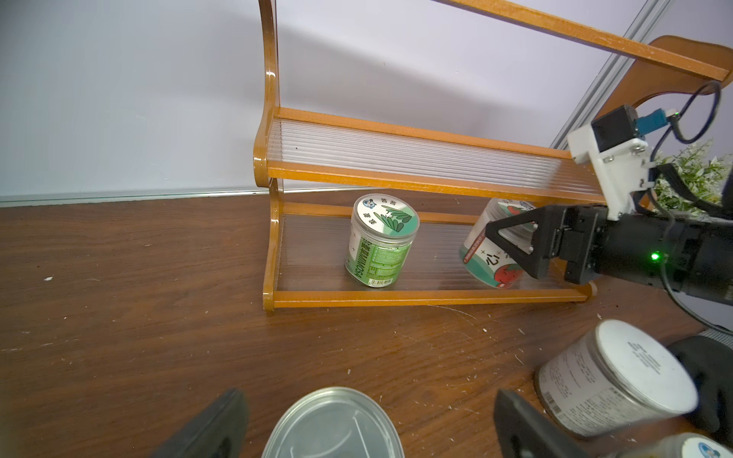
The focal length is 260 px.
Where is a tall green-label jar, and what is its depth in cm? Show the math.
Location: (385, 221)
Opposite edges: (363, 282), (392, 197)
Size in the image = √((392 - 363)² + (282 - 197)²) = 90 px
Physical size ≈ 11.2 cm
Depth = focal length × physical size / size in the image = 260 × 11.2 / 90 = 32.4 cm
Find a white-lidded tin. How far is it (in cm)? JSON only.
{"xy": [617, 380], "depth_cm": 23.1}
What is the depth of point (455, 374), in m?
0.306
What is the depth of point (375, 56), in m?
0.416
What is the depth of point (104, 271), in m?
0.312
